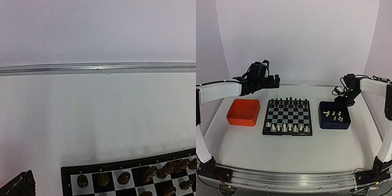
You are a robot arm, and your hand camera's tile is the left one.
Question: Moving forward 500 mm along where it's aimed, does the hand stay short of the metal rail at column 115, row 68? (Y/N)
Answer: N

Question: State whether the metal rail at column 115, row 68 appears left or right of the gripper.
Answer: Relative to my fingers, the metal rail at column 115, row 68 is on my left.

